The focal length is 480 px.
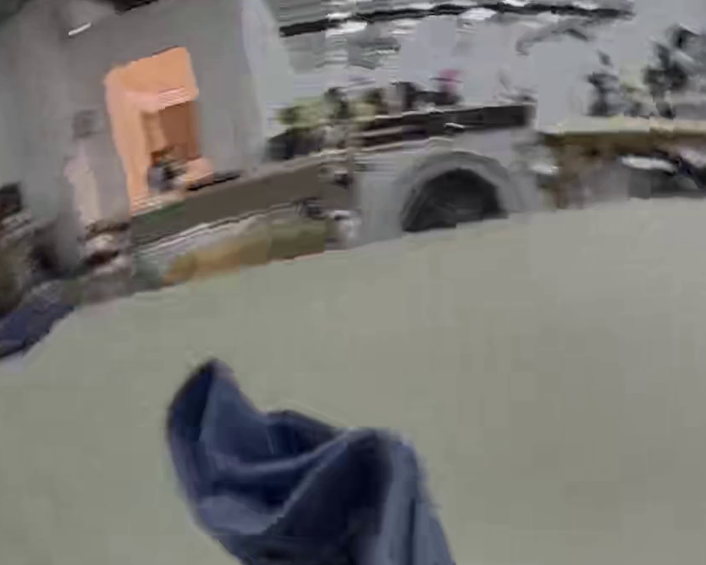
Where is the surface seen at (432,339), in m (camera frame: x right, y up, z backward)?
(0.095, -0.067, -0.568)

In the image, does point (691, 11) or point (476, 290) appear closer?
point (476, 290)

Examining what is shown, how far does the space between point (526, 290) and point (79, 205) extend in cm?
606.1

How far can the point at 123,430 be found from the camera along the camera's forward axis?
0.493m

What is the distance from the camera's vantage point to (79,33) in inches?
211.91

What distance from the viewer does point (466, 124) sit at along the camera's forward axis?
4.777 feet

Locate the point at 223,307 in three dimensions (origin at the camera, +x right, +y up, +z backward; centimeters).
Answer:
(-23.0, -4.0, -84.3)

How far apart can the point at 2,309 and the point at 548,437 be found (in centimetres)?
385.5

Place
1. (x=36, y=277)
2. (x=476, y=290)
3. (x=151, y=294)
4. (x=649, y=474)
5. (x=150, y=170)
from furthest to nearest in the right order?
(x=36, y=277) → (x=150, y=170) → (x=151, y=294) → (x=476, y=290) → (x=649, y=474)

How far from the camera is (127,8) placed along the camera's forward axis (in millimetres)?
5364

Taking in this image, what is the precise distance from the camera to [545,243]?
2.878ft

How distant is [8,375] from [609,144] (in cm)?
179.8

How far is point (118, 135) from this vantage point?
236.74 inches

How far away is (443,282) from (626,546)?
21.53 inches

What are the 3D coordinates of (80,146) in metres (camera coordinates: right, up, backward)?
(-3.477, 1.854, -5.534)

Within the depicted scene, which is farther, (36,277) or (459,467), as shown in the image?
(36,277)

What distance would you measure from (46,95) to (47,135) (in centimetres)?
50.1

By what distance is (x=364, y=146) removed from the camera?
146.7 cm

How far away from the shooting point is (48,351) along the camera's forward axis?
33.07 inches

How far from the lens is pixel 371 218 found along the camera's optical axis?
5.067 ft

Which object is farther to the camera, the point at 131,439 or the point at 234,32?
the point at 234,32

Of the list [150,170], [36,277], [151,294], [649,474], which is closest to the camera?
[649,474]

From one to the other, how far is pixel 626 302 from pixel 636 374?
18.9cm
